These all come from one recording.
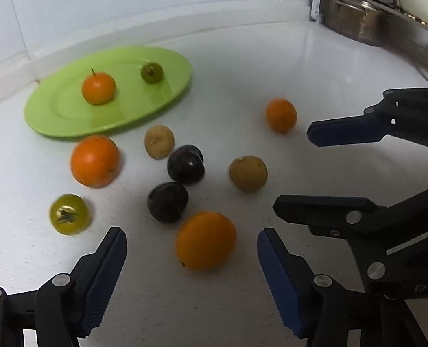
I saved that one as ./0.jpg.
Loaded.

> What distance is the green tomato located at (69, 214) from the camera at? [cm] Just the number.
14.4
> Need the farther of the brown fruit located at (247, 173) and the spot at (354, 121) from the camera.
brown fruit located at (247, 173)
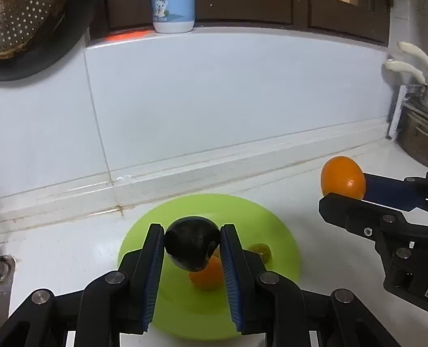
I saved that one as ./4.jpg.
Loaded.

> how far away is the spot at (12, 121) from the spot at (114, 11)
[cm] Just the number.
21.4
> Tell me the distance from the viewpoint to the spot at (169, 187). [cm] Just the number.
39.5
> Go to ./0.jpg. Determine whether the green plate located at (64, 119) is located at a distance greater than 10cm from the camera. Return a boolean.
true
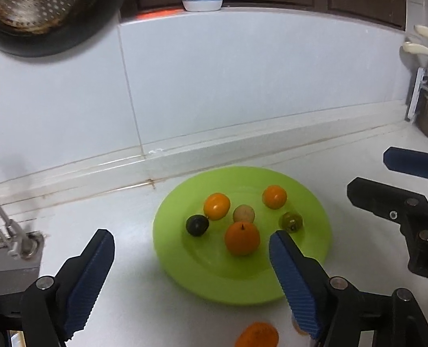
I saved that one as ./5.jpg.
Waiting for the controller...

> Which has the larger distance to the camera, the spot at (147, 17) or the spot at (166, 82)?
spot at (166, 82)
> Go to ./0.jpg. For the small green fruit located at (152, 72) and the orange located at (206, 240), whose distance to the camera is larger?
small green fruit
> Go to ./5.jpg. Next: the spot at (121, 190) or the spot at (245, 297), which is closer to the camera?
spot at (245, 297)
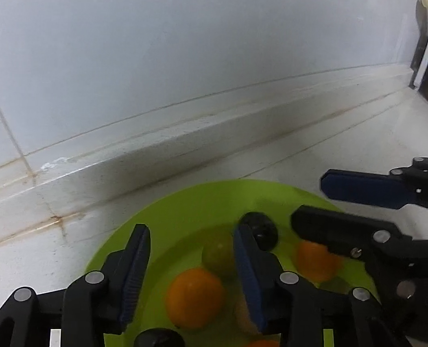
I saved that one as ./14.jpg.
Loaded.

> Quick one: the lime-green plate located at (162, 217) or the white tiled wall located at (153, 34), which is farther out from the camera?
lime-green plate
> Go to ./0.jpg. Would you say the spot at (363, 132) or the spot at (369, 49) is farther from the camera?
spot at (369, 49)
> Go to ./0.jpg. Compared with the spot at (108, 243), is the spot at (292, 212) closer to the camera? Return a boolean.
false
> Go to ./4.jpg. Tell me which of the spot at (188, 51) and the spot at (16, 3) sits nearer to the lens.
spot at (16, 3)
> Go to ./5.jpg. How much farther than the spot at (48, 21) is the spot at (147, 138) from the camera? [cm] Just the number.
17.5
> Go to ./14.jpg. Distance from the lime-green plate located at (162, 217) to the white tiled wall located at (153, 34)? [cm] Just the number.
12.4
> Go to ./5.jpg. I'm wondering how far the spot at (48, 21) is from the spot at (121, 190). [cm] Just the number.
27.6
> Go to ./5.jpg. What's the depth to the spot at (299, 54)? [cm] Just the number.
36.9
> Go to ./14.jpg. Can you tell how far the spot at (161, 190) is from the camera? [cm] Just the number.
21.0
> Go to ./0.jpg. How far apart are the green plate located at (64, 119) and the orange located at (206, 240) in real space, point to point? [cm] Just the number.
20.8
